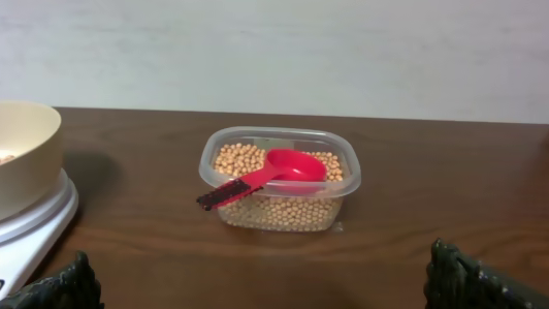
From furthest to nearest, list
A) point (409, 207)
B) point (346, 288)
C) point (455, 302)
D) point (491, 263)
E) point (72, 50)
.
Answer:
point (72, 50), point (409, 207), point (491, 263), point (346, 288), point (455, 302)

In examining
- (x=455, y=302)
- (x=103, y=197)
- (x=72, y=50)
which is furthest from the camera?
(x=72, y=50)

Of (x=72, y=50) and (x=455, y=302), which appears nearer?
(x=455, y=302)

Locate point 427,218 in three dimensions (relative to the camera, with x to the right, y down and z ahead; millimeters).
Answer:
(172, 73, 386)

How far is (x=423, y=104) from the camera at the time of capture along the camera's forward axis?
62.8 centimetres

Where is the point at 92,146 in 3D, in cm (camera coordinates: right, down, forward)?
(-27.1, -1.2, 48.0)

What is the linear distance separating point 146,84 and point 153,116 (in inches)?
2.27

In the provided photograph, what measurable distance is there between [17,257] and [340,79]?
51.6 centimetres

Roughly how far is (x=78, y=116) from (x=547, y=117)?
854mm

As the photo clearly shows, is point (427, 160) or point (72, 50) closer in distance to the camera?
point (427, 160)

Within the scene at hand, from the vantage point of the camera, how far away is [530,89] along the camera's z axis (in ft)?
2.044

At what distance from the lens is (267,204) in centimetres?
31.7

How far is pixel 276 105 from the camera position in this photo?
616 millimetres

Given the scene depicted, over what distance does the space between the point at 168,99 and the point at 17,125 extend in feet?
0.896

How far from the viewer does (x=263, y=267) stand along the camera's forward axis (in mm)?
307

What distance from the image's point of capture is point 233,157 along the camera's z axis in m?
0.365

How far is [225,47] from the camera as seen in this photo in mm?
559

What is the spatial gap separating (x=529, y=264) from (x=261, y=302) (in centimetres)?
26.7

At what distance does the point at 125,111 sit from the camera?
23.42 inches

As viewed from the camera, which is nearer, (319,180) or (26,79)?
(319,180)

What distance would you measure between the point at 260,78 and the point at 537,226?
0.432 meters

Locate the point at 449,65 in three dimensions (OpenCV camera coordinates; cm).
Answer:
(29.9, -15.2, 59.4)

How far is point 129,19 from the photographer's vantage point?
528 mm
